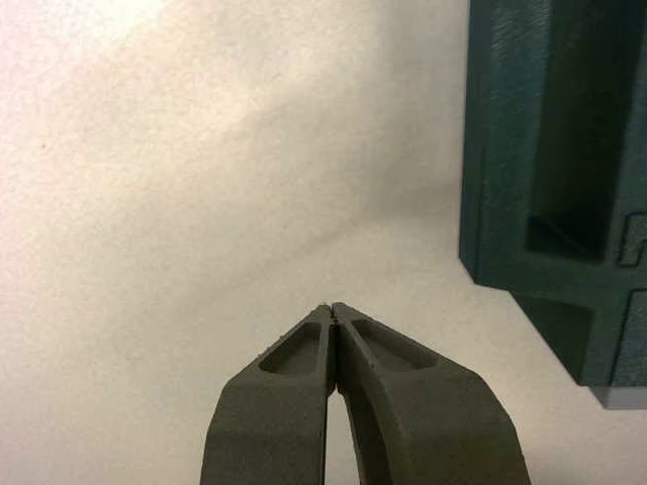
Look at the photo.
Question: What's nearer the camera in this picture, pixel (147, 269) or pixel (532, 99)? Tell me briefly.
Answer: Pixel (532, 99), it seems.

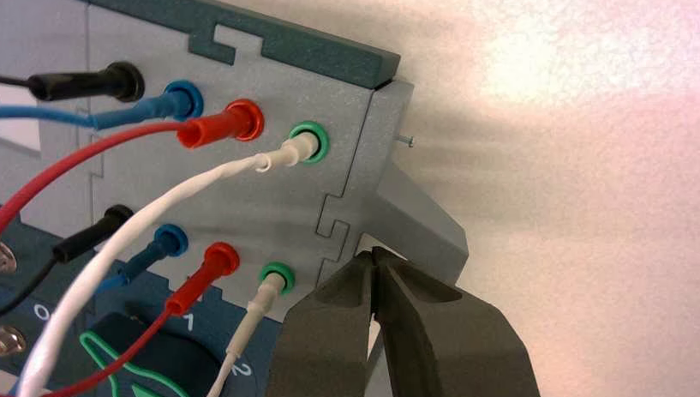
Question: What's nearer the camera in this picture, pixel (635, 96) or pixel (352, 375)? Tell me briefly.
Answer: Pixel (352, 375), it seems.

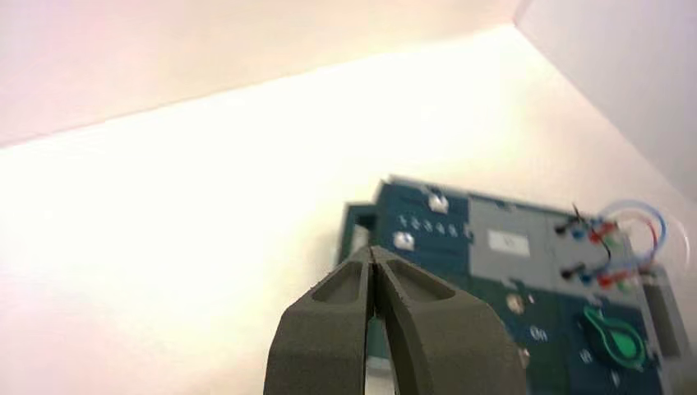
Question: What's nearer the camera in this picture, pixel (141, 139) or pixel (316, 73)? Tell me briefly.
Answer: Pixel (141, 139), it seems.

